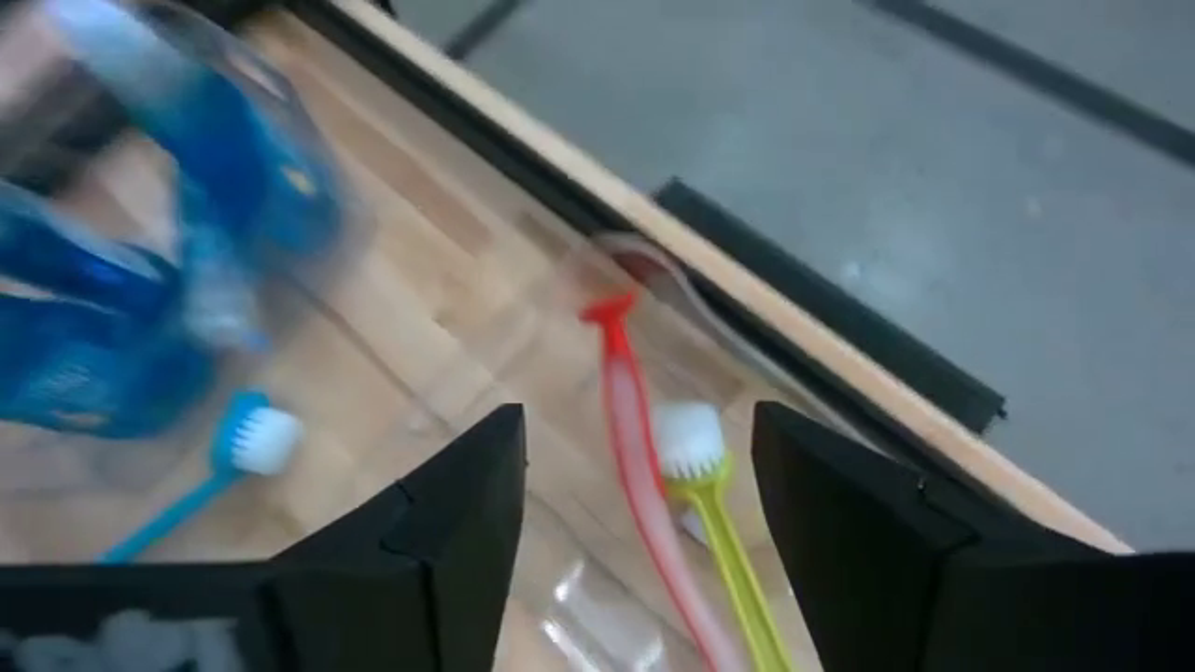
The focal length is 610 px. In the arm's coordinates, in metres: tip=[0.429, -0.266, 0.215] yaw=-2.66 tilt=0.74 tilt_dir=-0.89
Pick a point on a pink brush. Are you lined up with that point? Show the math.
Pink brush: at (630, 458)
Spot straight below the gripper: (689, 510)
Gap right in the image ≈ -0.024 m
Gap up in the image ≈ 0.021 m
Image right, in the arm's axes = (cos(yaw), sin(yaw)) = (cos(-2.66), sin(-2.66)) = (-0.886, -0.463)
Image up, in the arm's axes = (-sin(yaw), cos(yaw)) = (0.463, -0.886)
Move = gap right × image right + gap up × image up = -0.024 × (-0.886, -0.463) + 0.021 × (0.463, -0.886) = (0.031, -0.007) m
Target = tip + move = (0.429, -0.266) + (0.031, -0.007) = (0.460, -0.273) m
Length of the move = √(0.031² + (-0.007)²) = 0.032 m
Lined up (within 0.02 m)? 0.032 ≥ 0.02, so no
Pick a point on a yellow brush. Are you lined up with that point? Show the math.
Yellow brush: at (719, 508)
Spot straight below the gripper: (689, 510)
Gap right in the image ≈ 0.014 m
Gap up in the image ≈ 0.001 m
Image right, in the arm's axes = (cos(yaw), sin(yaw)) = (cos(-2.66), sin(-2.66)) = (-0.886, -0.463)
Image up, in the arm's axes = (-sin(yaw), cos(yaw)) = (0.463, -0.886)
Move = gap right × image right + gap up × image up = 0.014 × (-0.886, -0.463) + 0.001 × (0.463, -0.886) = (-0.012, -0.007) m
Target = tip + move = (0.429, -0.266) + (-0.012, -0.007) = (0.417, -0.273) m
Length of the move = √((-0.012)² + (-0.007)²) = 0.014 m
Lined up (within 0.02 m)? 0.014 < 0.02, so yes
